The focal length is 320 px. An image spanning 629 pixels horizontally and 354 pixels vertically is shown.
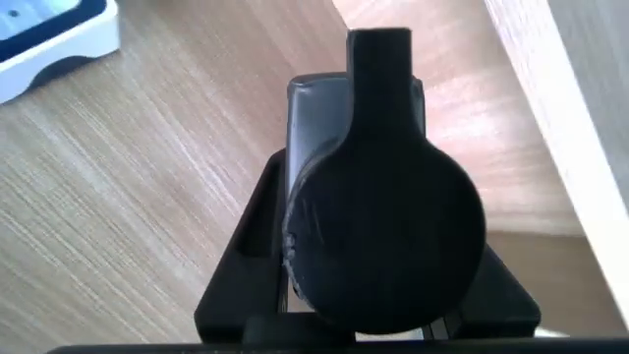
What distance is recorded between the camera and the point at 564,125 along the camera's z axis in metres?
0.18

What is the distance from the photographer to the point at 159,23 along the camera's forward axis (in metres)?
0.31

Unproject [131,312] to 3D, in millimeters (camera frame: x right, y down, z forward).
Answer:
(-162, 120, 277)

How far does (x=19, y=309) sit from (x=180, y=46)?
0.26 metres

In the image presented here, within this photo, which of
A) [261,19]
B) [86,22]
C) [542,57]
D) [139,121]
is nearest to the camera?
[542,57]

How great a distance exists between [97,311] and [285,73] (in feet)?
0.99

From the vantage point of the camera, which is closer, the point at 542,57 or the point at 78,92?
the point at 542,57

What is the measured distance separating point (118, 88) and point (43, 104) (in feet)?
0.18

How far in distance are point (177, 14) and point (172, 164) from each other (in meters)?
0.15

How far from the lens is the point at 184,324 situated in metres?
0.30

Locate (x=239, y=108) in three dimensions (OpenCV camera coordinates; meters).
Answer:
(-0.083, -0.073, 0.347)

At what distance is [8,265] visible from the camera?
23.6cm

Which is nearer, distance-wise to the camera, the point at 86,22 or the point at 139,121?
the point at 86,22

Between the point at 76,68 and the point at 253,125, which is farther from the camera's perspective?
the point at 253,125

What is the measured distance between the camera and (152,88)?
0.30 meters

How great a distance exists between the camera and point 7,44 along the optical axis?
0.21 metres

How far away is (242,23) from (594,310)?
46.0 cm

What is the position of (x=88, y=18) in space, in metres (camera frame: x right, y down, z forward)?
(-0.167, -0.116, 0.233)

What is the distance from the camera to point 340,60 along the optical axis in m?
0.43

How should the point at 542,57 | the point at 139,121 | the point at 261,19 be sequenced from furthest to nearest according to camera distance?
1. the point at 261,19
2. the point at 139,121
3. the point at 542,57

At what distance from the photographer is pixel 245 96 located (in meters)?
0.35

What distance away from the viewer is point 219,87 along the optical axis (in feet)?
1.11

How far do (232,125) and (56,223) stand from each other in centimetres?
17.5
